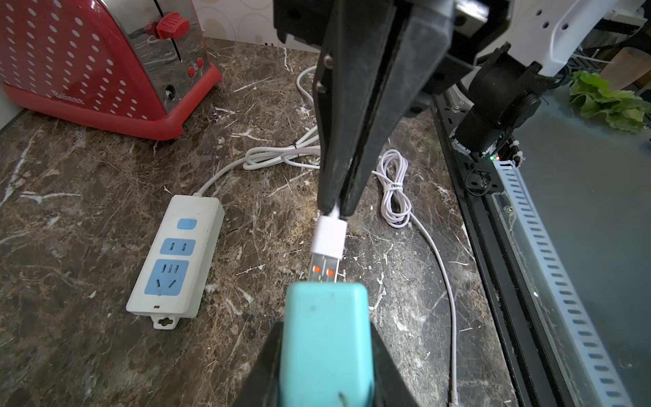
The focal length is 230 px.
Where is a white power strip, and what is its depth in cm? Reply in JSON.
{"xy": [168, 289], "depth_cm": 23.0}
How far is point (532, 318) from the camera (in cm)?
28.5
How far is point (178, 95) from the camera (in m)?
0.345
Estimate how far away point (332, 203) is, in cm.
10.1
